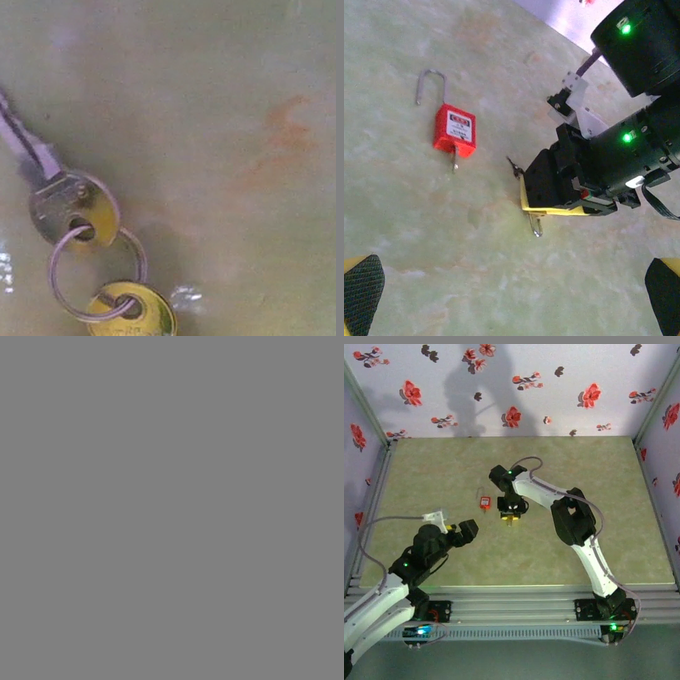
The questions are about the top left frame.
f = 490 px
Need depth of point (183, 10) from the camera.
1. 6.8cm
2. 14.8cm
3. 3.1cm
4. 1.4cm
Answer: 1
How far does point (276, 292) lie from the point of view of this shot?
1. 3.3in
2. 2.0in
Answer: 1
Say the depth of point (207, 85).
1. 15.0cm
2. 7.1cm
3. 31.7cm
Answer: 2
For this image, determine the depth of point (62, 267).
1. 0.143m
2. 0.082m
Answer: 2
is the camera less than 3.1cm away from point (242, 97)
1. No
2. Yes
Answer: 1
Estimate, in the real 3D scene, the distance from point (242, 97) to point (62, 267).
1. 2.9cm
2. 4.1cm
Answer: 2
